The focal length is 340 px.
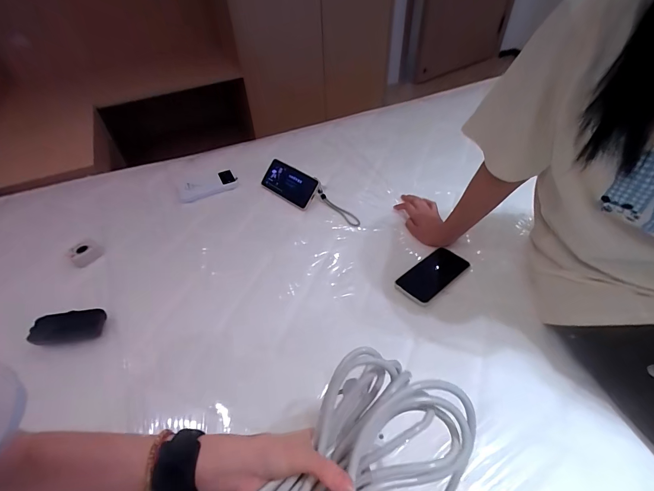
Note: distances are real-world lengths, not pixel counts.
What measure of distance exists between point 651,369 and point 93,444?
25.94 inches

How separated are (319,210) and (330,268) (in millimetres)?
208

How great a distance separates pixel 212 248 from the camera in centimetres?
72.4

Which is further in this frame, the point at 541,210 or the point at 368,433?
the point at 541,210

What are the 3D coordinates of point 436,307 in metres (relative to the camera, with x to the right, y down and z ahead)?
(0.193, 0.109, 0.590)

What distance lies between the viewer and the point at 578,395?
1.577 feet

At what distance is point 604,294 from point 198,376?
0.649 meters

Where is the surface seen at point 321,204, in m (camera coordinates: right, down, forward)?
(-0.014, -0.101, 0.835)

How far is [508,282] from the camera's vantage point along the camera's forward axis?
0.643 meters

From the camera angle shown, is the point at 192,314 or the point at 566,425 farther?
the point at 192,314

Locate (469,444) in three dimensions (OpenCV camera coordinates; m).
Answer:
(0.124, 0.173, 0.292)

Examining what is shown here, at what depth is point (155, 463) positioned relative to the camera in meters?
0.302

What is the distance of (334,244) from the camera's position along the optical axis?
0.725 metres

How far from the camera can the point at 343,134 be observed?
1.089m

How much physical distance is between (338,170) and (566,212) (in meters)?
0.628

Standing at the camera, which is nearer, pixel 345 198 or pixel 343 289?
pixel 343 289

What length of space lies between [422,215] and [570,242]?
0.968ft

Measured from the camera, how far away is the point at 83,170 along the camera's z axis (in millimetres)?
1066

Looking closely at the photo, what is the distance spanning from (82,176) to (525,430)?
1.277m

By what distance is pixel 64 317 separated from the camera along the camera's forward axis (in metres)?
0.592

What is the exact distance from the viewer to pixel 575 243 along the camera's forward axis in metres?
0.520

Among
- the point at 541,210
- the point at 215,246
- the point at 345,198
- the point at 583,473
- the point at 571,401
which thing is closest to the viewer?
the point at 583,473

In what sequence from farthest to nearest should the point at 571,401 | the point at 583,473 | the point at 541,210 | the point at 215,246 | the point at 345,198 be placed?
the point at 345,198 → the point at 215,246 → the point at 541,210 → the point at 571,401 → the point at 583,473
